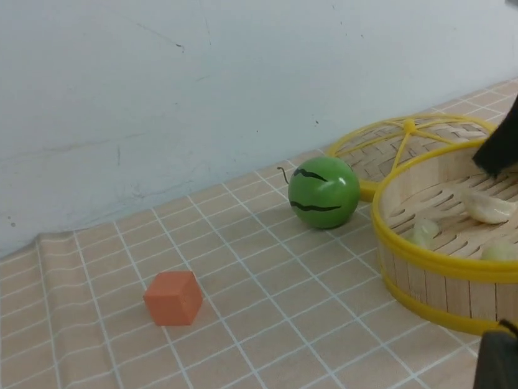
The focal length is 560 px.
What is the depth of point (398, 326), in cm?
45.4
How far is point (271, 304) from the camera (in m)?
0.510
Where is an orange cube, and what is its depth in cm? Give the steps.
Pixel: (174, 296)
Opposite edges: (143, 298), (203, 298)
Apparent span = 203 - 143 = 60 px
True span ≈ 5.3 cm
Distance from the camera = focal length × true span / apparent span = 560 × 5.3 / 60 = 49.5 cm
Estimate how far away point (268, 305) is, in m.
0.509
